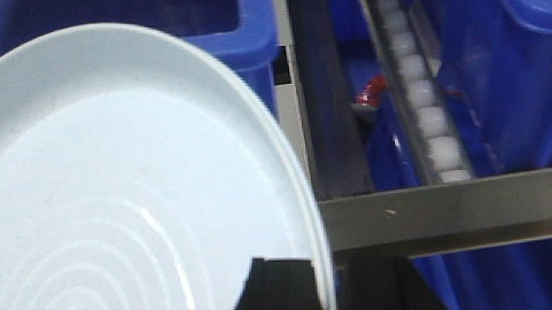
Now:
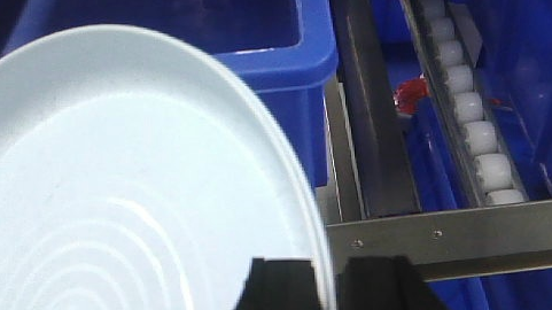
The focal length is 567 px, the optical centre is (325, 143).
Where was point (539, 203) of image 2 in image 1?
[485, 181]
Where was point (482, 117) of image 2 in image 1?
[434, 103]
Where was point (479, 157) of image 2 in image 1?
[430, 141]
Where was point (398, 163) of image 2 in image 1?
[352, 147]
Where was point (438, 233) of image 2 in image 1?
[392, 212]
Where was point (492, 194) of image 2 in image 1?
[442, 174]
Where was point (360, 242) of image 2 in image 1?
hidden
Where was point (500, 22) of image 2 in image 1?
[446, 11]
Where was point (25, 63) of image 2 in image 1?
moved
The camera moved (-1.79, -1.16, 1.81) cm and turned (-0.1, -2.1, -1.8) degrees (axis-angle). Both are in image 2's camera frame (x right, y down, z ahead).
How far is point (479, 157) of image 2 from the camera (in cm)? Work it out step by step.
Match in image 1: (430, 141)
Lens distortion: small
Corrected for the turn = (430, 141) rotated by (0.1, 2.1, 1.8) degrees = (452, 144)
Disparity in x = 452 - 479 = -27 px
Pixels from centre = 452 - 325 = 127 px
Depth = (focal length · move right - pixels from centre · move ahead) / disparity = (567 · (-1.79) - 127 · 1.81) / (-27) = (-1014.93 - 229.87) / (-27) = -1244.8 / (-27) = 46.1 cm
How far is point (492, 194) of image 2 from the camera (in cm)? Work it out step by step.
Match in image 1: (442, 174)
Lens distortion: small
Corrected for the turn = (442, 174) rotated by (0.1, 2.1, 1.8) degrees = (463, 177)
Disparity in x = 463 - 492 = -29 px
Pixels from centre = 463 - 325 = 138 px
Depth = (focal length · move right - pixels from centre · move ahead) / disparity = (567 · (-1.79) - 138 · 1.81) / (-29) = (-1014.93 - 249.78) / (-29) = -1264.71 / (-29) = 43.6 cm
